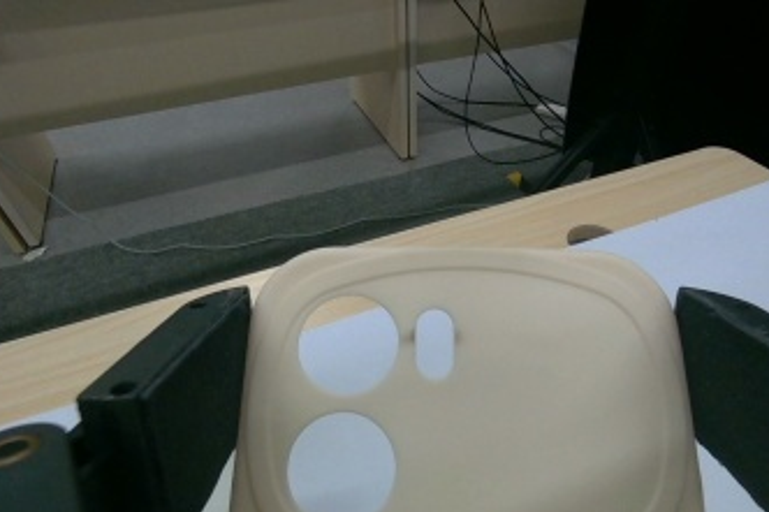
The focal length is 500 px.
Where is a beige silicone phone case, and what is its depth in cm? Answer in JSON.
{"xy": [543, 464], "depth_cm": 8.6}
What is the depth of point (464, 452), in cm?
8.7
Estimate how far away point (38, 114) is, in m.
1.326
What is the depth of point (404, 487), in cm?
8.6
